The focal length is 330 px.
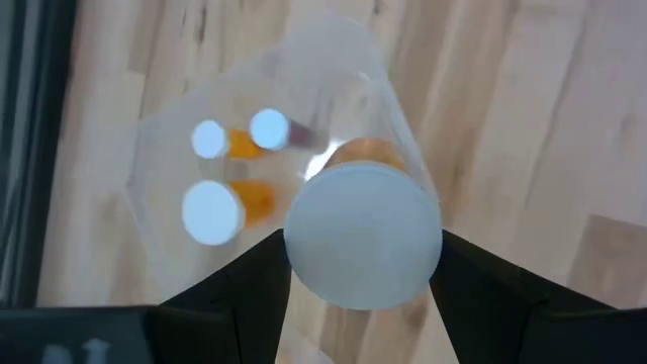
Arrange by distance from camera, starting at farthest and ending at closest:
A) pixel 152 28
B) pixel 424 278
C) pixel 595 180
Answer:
1. pixel 152 28
2. pixel 595 180
3. pixel 424 278

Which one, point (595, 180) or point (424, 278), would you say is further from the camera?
point (595, 180)

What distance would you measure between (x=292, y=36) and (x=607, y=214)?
27.3 cm

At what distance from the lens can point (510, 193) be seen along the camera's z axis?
24.3 cm

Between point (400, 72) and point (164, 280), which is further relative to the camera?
point (164, 280)

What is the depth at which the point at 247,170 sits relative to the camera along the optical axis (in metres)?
0.29

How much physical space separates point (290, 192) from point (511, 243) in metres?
0.18

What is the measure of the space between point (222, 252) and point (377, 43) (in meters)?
0.22

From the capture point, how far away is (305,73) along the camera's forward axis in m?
0.27

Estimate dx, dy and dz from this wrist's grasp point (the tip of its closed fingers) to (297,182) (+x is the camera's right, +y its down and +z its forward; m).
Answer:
(-0.035, -0.021, 0.171)

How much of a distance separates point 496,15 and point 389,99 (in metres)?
0.10

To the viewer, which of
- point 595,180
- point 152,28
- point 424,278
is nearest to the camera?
point 424,278

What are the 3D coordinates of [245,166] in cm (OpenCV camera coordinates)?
(-7.2, -1.7, 29.1)

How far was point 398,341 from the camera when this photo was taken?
0.27 meters

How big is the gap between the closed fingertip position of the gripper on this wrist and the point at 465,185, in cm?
17.1

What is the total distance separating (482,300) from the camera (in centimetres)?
7.1

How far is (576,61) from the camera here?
228 mm

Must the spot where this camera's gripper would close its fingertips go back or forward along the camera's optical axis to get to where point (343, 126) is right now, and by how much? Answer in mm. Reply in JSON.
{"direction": "forward", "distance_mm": 159}

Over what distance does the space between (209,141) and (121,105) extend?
0.16m

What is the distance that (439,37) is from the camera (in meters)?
0.25

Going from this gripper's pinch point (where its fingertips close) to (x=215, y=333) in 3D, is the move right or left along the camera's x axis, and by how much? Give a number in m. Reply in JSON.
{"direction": "left", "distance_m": 0.028}

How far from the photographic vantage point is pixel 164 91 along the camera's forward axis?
30.5 centimetres

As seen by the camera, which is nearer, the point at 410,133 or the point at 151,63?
the point at 410,133

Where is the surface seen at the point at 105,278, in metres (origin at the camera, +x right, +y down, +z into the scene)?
(-0.229, 0.097, 0.335)

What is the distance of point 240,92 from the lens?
0.29m

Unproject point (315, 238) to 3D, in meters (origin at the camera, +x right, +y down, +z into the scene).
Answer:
(-0.003, 0.014, 0.087)

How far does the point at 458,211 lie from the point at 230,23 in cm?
24.9
